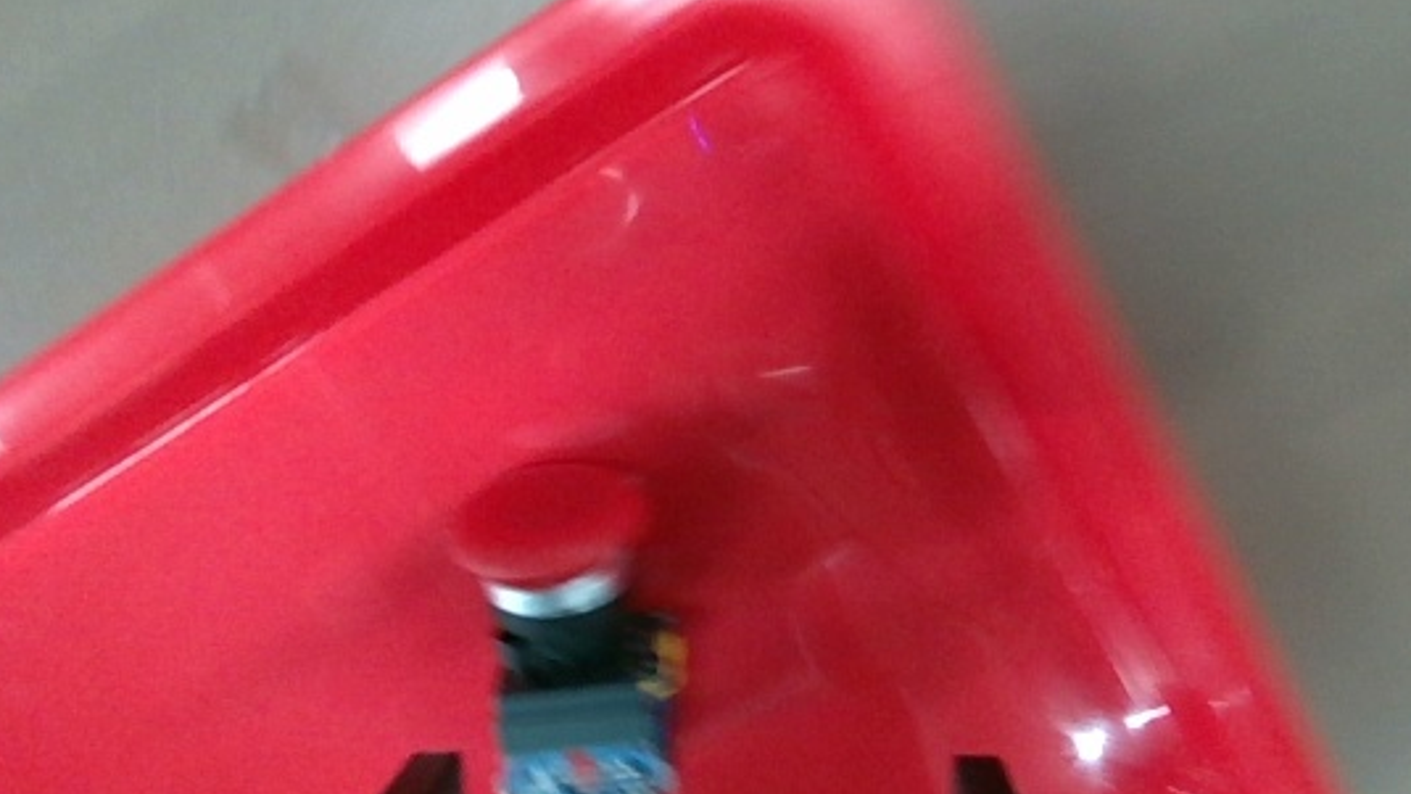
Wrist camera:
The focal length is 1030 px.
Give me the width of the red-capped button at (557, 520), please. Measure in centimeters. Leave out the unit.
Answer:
4.0
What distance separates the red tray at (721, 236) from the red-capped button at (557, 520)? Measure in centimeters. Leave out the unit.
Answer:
6.7
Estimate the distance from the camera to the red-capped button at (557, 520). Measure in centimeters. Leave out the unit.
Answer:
20.9
